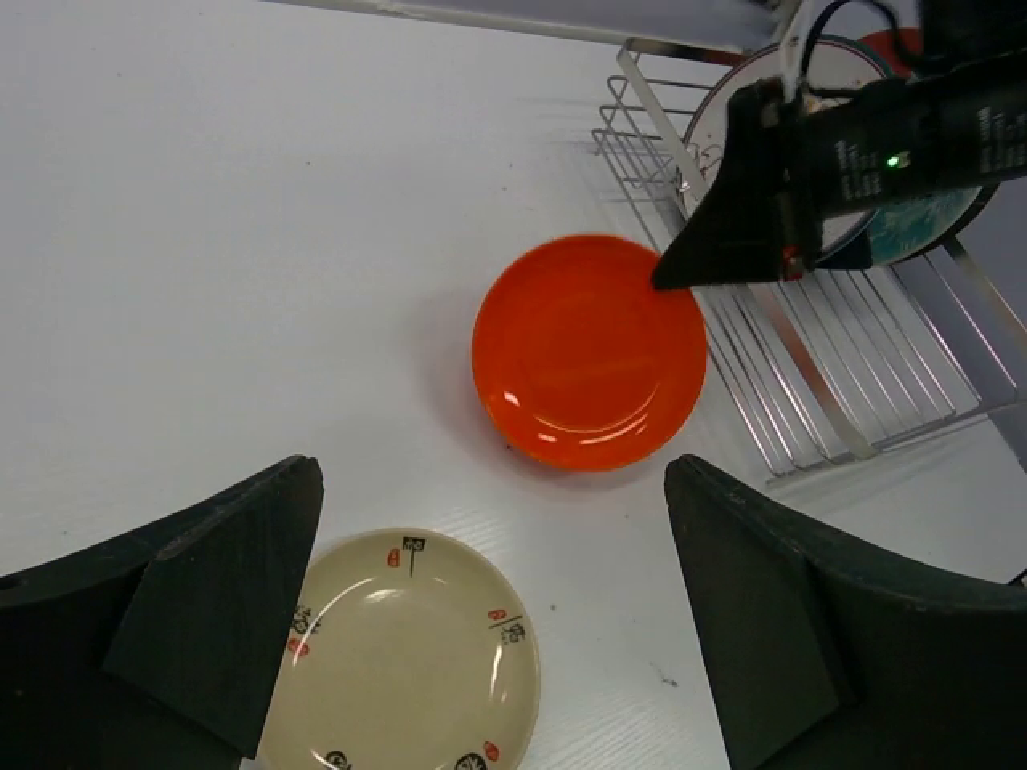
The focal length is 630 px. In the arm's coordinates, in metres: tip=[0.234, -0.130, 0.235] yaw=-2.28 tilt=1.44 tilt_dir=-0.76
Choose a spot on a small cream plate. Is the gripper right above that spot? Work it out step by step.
Small cream plate: at (408, 672)
Where the gripper would land: (348, 629)
Gap right in the picture ~ 0.034 m
Gap up in the picture ~ -0.020 m
Picture right, in the arm's axes = (cos(yaw), sin(yaw)) = (cos(-2.28), sin(-2.28)) = (-0.651, -0.759)
Picture up, in the arm's axes = (-sin(yaw), cos(yaw)) = (0.759, -0.651)
Move = gap right * picture right + gap up * picture up = 0.034 * (-0.651, -0.759) + (-0.020) * (0.759, -0.651) = (-0.037, -0.013) m
Goal = tip + move = (0.234, -0.130) + (-0.037, -0.013) = (0.197, -0.143) m
Length of the move = sqrt((-0.037)**2 + (-0.013)**2) = 0.039 m
Lined up (within 0.02 m)? 0.039 >= 0.02, so no
